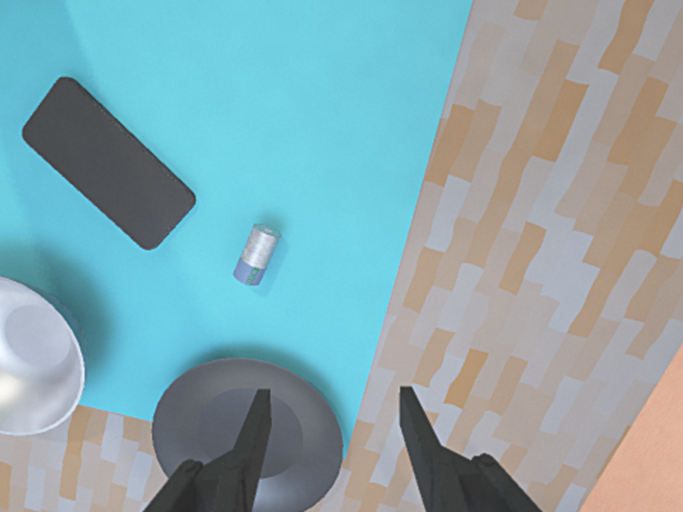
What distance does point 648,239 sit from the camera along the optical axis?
0.320 m

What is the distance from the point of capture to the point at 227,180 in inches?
12.41

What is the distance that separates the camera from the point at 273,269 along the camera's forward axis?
1.101ft

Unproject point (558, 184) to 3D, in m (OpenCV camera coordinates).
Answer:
(0.185, -0.061, 0.310)

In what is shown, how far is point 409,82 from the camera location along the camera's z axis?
0.949ft

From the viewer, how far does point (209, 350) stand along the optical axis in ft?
1.183

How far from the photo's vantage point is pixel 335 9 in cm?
27.7

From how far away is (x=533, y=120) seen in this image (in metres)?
0.297

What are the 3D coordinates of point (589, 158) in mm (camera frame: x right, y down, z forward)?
(207, -82, 303)

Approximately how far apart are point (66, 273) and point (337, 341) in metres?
0.273

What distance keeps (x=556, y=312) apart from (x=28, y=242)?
50.5 centimetres

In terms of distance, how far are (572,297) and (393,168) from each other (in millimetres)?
203

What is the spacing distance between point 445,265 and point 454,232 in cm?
3.1

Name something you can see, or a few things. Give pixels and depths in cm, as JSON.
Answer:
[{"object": "battery", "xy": [257, 255], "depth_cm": 30.5}, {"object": "bowl", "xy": [0, 352], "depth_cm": 36.3}, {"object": "phone", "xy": [107, 163], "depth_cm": 30.6}, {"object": "plate", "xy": [217, 418], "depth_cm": 37.6}]

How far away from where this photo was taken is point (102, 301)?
13.80 inches
